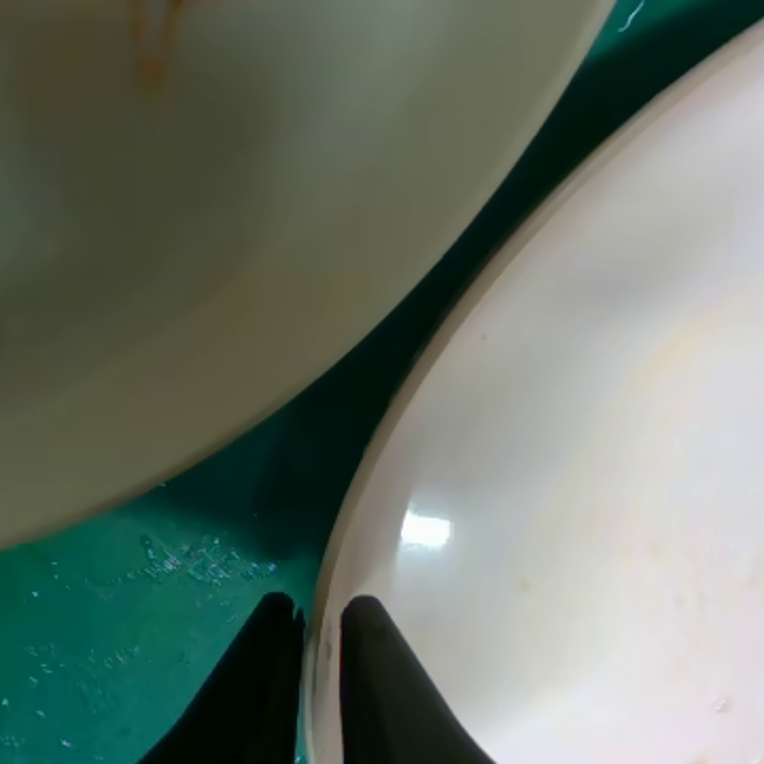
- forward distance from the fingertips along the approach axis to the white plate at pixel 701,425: 1.4 cm
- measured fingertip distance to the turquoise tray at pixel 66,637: 4.0 cm
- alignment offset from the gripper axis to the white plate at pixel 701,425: right: 5.5 cm, up: 2.4 cm
